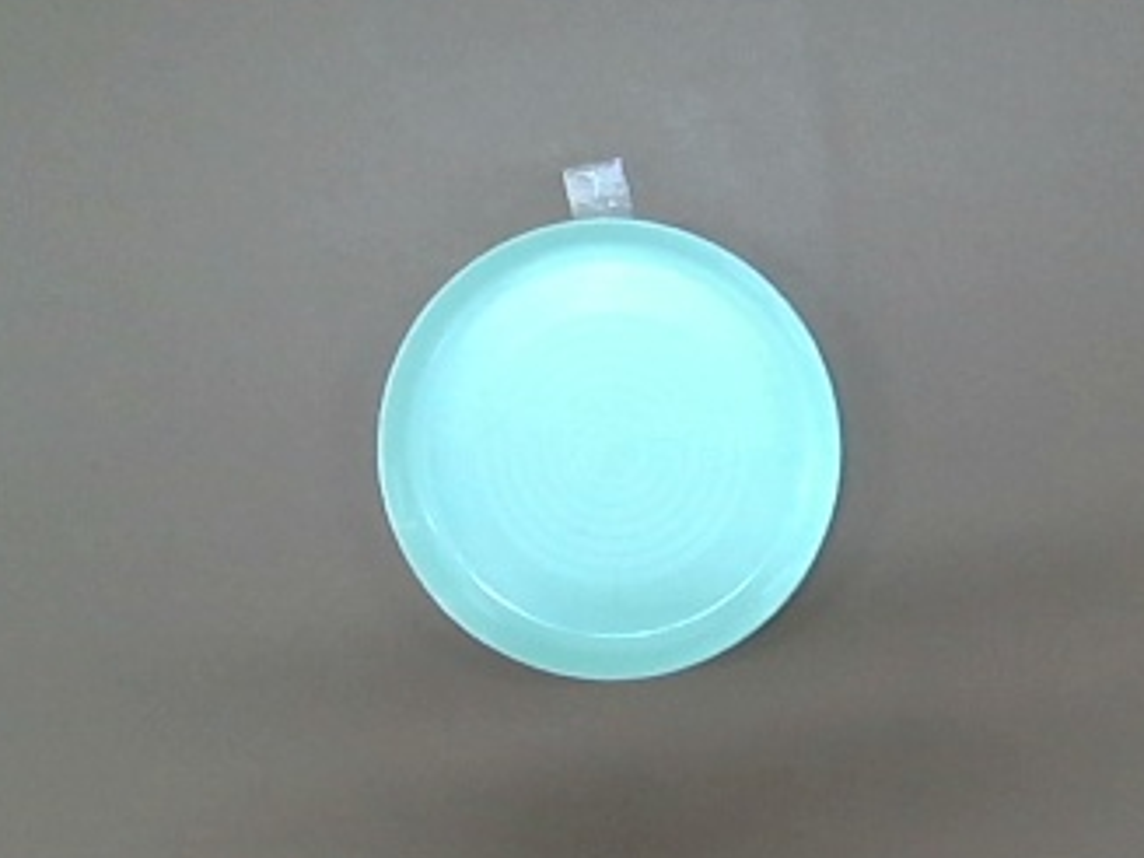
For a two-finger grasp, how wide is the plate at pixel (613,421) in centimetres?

18.7cm.

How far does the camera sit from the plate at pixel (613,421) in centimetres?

55.5cm.

